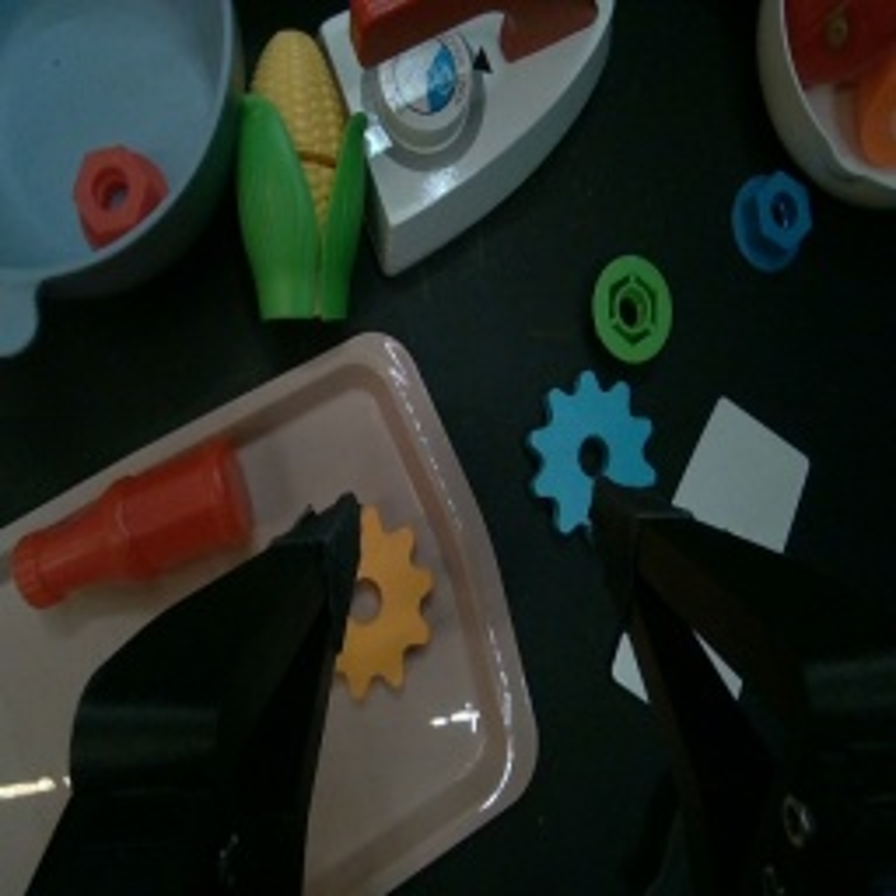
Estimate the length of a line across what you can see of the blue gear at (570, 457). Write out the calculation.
Real size ≈ 4.9 cm
Edges: (532, 481), (637, 418)
Size in the image = √((637 - 532)² + (481 - 418)²) = 122 px
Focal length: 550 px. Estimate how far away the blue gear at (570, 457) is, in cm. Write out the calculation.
Depth = focal length × real size / size in the image = 550 × 4.9 / 122 = 22.1 cm
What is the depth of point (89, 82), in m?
0.216
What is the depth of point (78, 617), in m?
0.201
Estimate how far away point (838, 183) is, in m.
0.234
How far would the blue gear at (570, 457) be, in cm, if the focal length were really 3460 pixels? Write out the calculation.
Depth = focal length × real size / size in the image = 3460 × 4.9 / 122 = 139.0 cm
